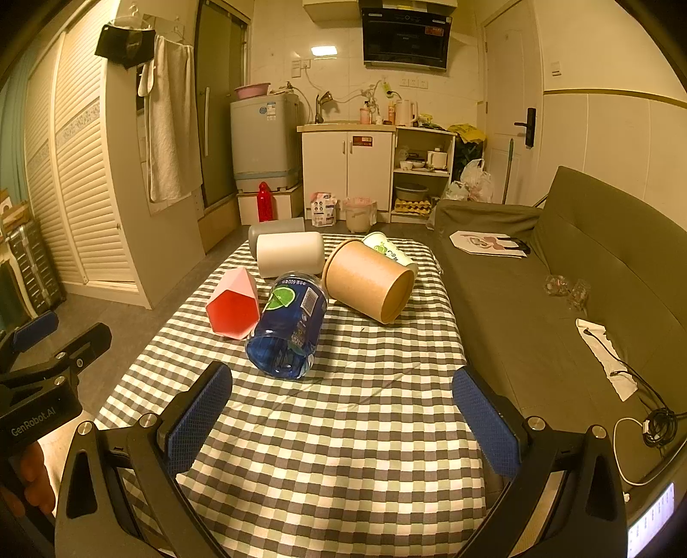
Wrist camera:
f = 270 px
Please tell me how long the brown cup located at [359, 276] is. Use cm. -> 11.1 centimetres
Before I do anything, I need to know how wide the brown cup located at [359, 276] is. Use cm. -> 7.2 centimetres
Camera distance of the pink hexagonal cup located at [232, 308], in cm? -> 28.2 centimetres
